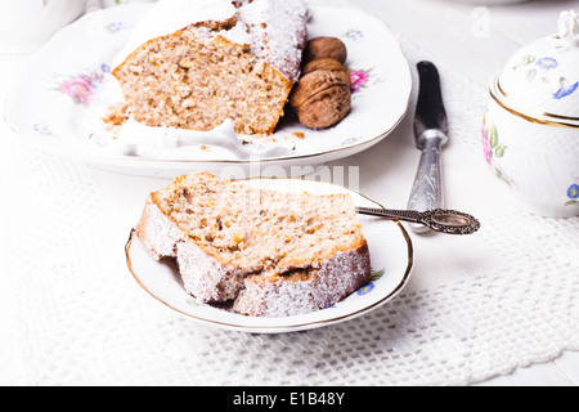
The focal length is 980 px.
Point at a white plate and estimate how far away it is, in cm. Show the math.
Pixel: (350, 308)
Endpoints: (147, 290), (412, 256)
Span in pixels = √((412 − 147)² + (290 − 256)²) = 267 px
True span ≈ 14.4 cm
Depth = focal length × true span / span in pixels = 980 × 14.4 / 267 = 52.9 cm
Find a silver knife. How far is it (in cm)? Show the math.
Pixel: (429, 143)
Endpoints: (423, 232), (431, 63)
Span in pixels = √((431 − 423)² + (232 − 63)²) = 169 px
True span ≈ 11.9 cm
Depth = focal length × true span / span in pixels = 980 × 11.9 / 169 = 69.0 cm
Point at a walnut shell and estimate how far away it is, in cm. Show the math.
Pixel: (322, 99)
Endpoints: (297, 116), (348, 76)
Span in pixels = √((348 − 297)² + (116 − 76)²) = 65 px
True span ≈ 4.6 cm
Depth = focal length × true span / span in pixels = 980 × 4.6 / 65 = 69.4 cm
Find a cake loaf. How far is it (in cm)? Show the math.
Pixel: (256, 243)
Endpoints: (140, 220), (369, 269)
Span in pixels = √((369 − 140)² + (269 − 220)²) = 234 px
True span ≈ 12.9 cm
Depth = focal length × true span / span in pixels = 980 × 12.9 / 234 = 54.0 cm
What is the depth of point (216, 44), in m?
0.709
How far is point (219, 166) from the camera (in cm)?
63.5
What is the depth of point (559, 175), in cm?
59.5
